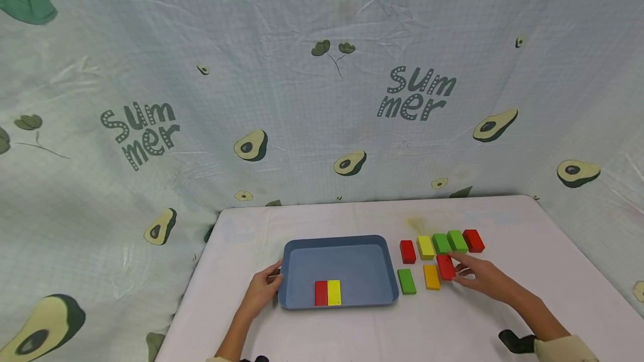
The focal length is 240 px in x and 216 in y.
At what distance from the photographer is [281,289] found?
1.935ft

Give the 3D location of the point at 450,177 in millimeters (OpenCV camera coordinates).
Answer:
(384, -15, 732)

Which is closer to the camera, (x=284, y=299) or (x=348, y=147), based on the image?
(x=284, y=299)

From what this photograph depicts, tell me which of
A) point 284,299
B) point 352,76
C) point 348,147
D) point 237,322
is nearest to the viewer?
point 237,322

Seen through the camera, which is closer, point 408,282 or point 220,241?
point 408,282

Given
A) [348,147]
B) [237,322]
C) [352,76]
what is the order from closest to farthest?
[237,322] < [352,76] < [348,147]

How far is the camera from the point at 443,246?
0.618 m

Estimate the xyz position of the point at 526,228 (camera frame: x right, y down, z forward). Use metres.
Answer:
(0.544, 0.141, 0.650)

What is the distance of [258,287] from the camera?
511mm

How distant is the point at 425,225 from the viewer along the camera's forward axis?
26.89 inches

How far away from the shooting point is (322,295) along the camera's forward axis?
0.555 metres

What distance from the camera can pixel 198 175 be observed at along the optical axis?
650mm

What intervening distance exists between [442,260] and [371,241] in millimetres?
177

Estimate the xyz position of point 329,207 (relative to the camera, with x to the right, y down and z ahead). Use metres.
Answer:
(0.015, 0.095, 0.791)

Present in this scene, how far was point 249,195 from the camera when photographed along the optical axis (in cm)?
75.2

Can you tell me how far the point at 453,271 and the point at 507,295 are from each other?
0.382 ft

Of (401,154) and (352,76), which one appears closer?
(352,76)

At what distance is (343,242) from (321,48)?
20.23 inches

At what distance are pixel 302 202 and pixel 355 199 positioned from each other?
0.568 feet

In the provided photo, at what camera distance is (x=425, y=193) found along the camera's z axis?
78.2cm

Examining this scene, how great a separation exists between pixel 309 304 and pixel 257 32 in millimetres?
624

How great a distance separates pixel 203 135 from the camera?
0.572 metres

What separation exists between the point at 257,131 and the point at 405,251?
501 mm
